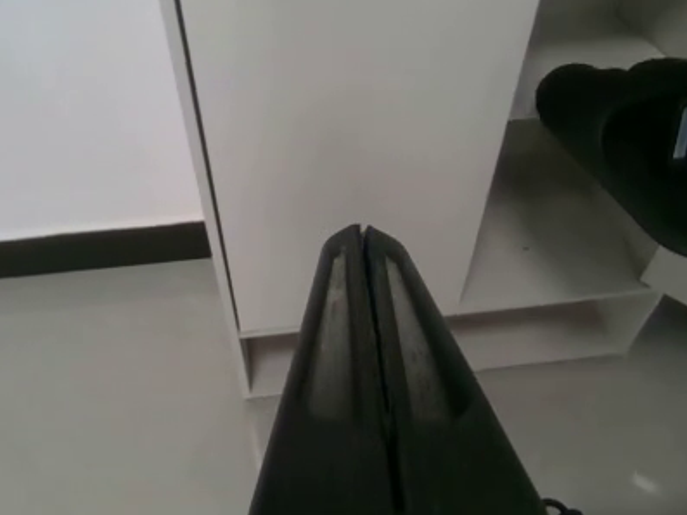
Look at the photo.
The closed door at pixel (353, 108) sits 42.2 cm from the camera.
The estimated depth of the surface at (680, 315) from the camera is 79.4 cm.
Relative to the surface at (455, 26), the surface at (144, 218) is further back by 36.6 cm.
